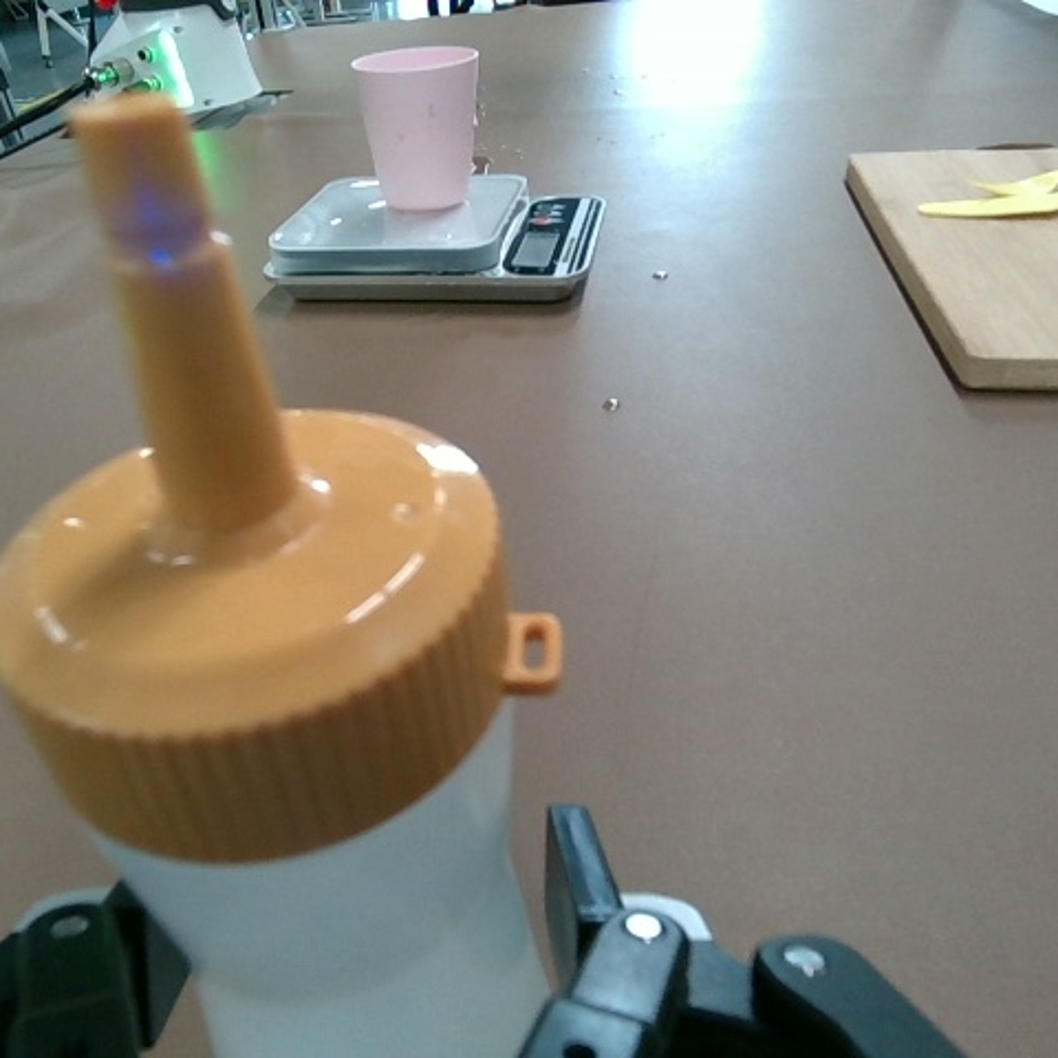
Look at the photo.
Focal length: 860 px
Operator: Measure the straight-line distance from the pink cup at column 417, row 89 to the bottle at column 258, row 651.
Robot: roughly 49.2 centimeters
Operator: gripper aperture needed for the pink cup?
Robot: roughly 6.4 centimeters
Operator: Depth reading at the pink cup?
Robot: roughly 48.5 centimeters
